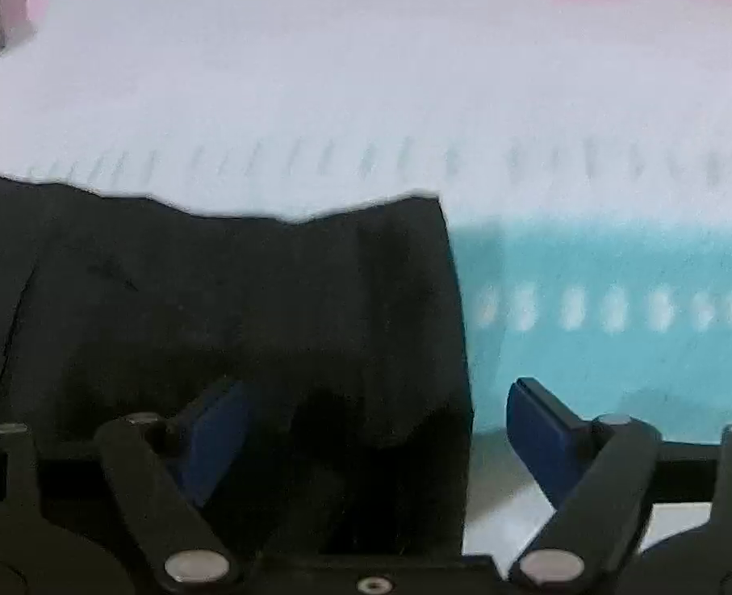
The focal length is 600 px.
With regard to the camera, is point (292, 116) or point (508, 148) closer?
point (508, 148)

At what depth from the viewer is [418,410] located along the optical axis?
178 mm

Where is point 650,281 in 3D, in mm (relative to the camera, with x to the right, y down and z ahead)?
(114, -5, 223)

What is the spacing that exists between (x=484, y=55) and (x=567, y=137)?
0.078 metres

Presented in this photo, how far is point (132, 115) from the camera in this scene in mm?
346

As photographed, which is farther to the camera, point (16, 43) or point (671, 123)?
point (16, 43)

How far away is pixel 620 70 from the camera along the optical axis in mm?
289

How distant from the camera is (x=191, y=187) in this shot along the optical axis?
0.985 feet

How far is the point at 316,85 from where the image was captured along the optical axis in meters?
0.325

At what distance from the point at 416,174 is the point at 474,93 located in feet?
0.210

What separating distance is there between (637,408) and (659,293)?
0.165 feet

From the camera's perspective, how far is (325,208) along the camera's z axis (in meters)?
0.274

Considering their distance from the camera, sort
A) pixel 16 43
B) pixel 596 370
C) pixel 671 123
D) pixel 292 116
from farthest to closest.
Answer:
pixel 16 43 > pixel 292 116 > pixel 671 123 > pixel 596 370

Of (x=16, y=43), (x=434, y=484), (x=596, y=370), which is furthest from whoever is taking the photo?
(x=16, y=43)

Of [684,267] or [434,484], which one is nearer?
[434,484]

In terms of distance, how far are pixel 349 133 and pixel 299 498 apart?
0.627 ft

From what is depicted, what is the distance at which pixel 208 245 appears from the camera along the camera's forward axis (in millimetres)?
233

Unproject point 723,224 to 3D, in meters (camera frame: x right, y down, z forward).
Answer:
(0.157, -0.030, 0.229)

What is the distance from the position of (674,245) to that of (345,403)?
0.154 meters

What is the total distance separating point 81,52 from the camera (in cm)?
41.0

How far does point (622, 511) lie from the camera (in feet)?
0.224

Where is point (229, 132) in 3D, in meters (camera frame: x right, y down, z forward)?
(-0.076, -0.090, 0.317)

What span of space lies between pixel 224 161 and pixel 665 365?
23.3cm
